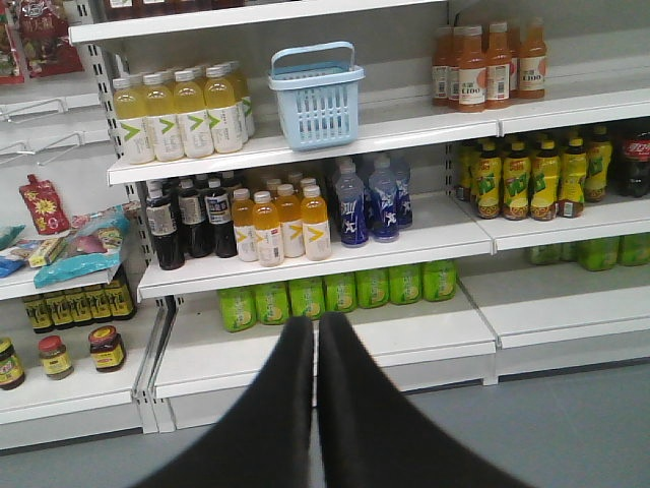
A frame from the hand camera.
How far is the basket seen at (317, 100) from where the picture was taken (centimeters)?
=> 104.2
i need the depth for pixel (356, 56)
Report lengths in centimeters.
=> 140.0
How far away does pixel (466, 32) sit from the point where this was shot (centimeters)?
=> 118.5
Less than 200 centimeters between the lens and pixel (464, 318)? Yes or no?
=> Yes
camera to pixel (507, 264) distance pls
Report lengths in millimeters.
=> 1513
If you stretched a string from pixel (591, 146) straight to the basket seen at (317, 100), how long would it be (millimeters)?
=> 786
